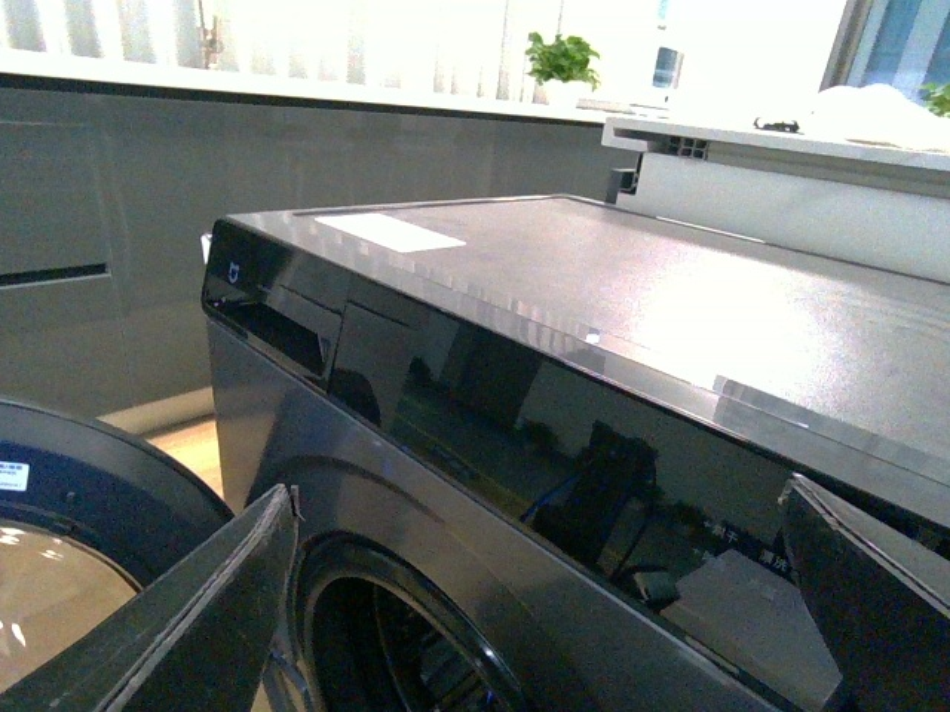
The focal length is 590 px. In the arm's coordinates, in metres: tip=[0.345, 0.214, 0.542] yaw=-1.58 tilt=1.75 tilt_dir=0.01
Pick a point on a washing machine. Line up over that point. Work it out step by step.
Washing machine: pixel (595, 312)
Going straight down, the gripper lands at: (488, 708)
Gap right in the picture ≈ 0.071 m
Gap up in the picture ≈ 0.275 m
Picture right, in the arm's axes = (cos(yaw), sin(yaw)) = (cos(-1.58), sin(-1.58)) = (-0.009, -1.000)
Picture up, in the arm's axes = (-sin(yaw), cos(yaw)) = (1.000, -0.009)
Move = gap right × picture right + gap up × picture up = 0.071 × (-0.009, -1.000) + 0.275 × (1.000, -0.009) = (0.274, -0.073) m
Goal = tip + move = (0.345, 0.214) + (0.274, -0.073) = (0.619, 0.141) m
Distance to move = √(0.274² + (-0.073)²) = 0.284 m
Lined up before the move (within 0.02 m)? 0.284 ≥ 0.02, so no
